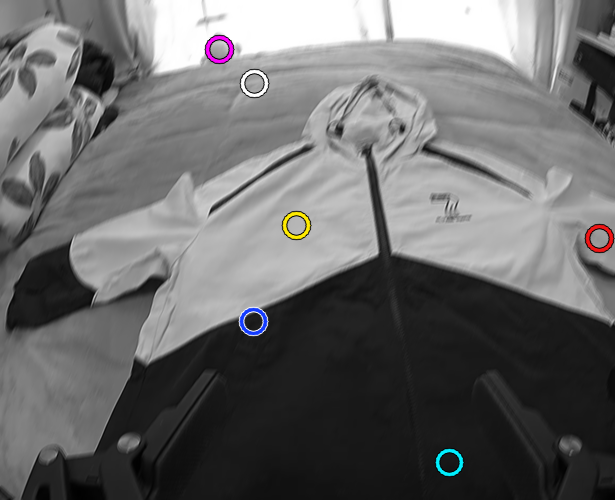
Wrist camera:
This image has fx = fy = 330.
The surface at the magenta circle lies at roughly 122.4 centimeters from the camera.
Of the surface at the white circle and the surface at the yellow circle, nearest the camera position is the surface at the yellow circle.
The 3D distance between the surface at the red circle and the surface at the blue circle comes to 47.9 centimeters.
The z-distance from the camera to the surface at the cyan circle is 19.6 centimeters.
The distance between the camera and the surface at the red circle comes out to 32.4 centimeters.
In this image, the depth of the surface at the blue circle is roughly 32.7 centimeters.
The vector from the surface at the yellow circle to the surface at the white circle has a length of 66.4 centimeters.
